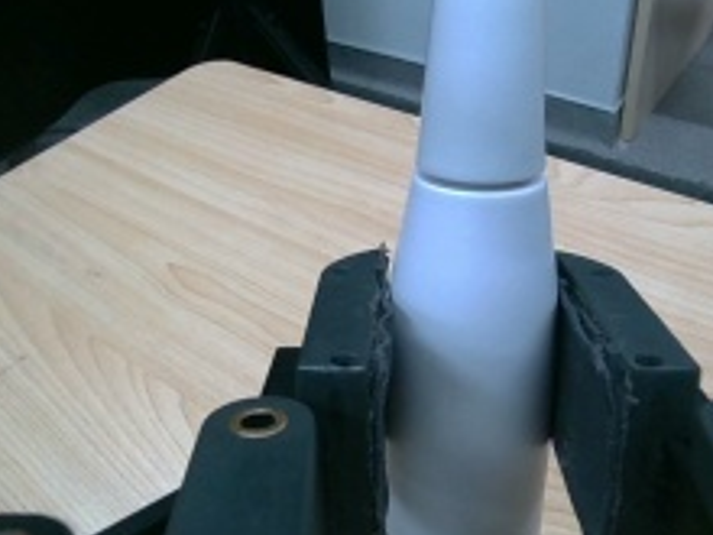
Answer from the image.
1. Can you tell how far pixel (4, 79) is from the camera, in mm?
Maybe 1416 mm.
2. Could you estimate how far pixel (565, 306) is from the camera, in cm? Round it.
It's 9 cm away.
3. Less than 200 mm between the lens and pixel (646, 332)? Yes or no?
yes
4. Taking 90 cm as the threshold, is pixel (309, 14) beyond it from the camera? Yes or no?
yes
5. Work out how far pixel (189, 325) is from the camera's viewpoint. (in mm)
It's about 336 mm away.
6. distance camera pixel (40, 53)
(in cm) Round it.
Around 145 cm.
